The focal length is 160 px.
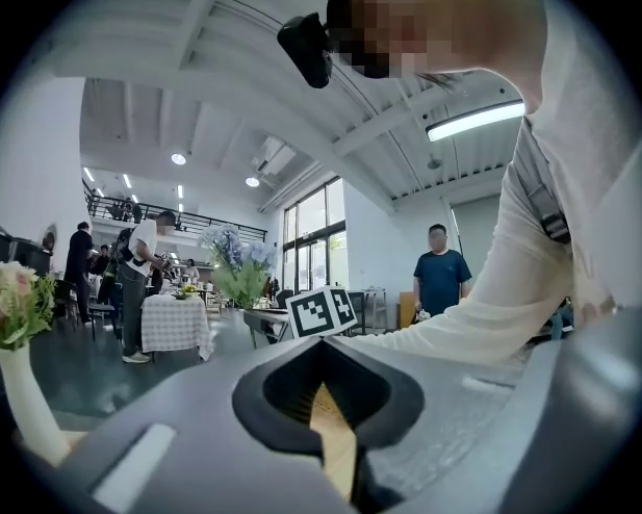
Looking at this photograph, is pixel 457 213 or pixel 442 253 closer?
pixel 442 253

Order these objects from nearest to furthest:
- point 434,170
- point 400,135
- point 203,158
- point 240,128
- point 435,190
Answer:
point 400,135 → point 434,170 → point 435,190 → point 240,128 → point 203,158

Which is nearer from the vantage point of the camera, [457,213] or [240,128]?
[457,213]

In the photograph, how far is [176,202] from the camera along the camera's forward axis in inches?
173.27

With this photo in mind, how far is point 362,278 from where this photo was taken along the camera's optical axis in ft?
11.472

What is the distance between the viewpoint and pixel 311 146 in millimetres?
1558

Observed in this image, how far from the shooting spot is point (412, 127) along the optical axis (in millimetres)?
1402

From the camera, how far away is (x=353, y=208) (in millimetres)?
3885

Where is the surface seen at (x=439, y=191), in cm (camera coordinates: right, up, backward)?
(220.9, 121.3, -240.0)

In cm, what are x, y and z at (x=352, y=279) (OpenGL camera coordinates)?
(74.4, -53.4, -367.2)

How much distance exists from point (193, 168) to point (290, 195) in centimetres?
407.1

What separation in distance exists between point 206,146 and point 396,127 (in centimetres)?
604.6

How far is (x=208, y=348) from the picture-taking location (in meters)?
1.286

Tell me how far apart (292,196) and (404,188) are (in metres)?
4.096

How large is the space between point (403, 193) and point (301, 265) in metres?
3.796

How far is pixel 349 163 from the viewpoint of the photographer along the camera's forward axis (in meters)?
1.945

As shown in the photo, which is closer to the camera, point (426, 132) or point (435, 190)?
point (426, 132)

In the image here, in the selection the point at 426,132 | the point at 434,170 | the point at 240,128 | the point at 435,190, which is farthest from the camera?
the point at 240,128

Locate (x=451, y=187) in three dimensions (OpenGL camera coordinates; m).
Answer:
(2.368, 1.262, -2.245)

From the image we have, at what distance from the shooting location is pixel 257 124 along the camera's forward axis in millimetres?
1219

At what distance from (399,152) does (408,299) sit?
2.372 meters

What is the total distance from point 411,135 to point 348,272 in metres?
2.982

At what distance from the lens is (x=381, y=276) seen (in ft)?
10.482
